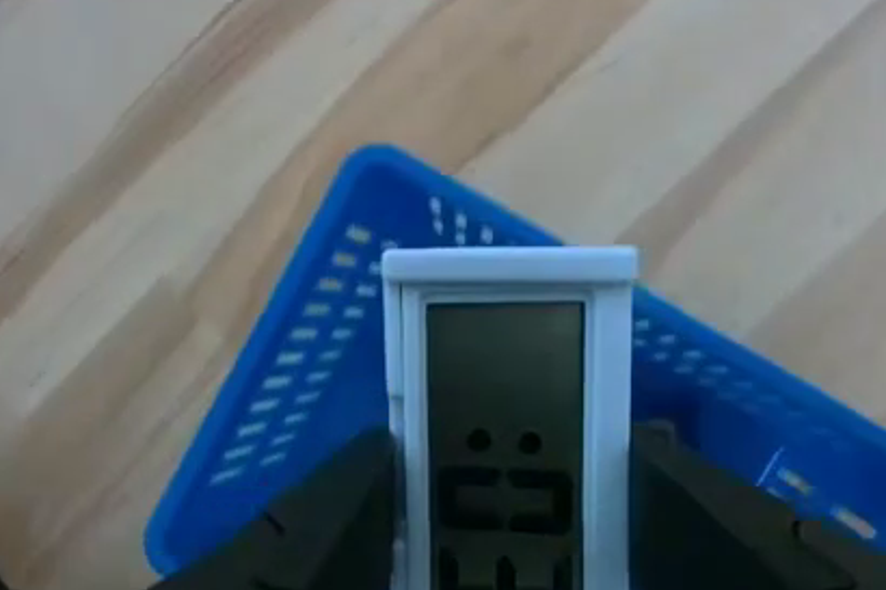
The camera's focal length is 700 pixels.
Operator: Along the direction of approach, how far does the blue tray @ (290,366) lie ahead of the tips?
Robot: Approx. 2.6 inches
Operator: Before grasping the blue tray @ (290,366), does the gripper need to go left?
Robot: Yep
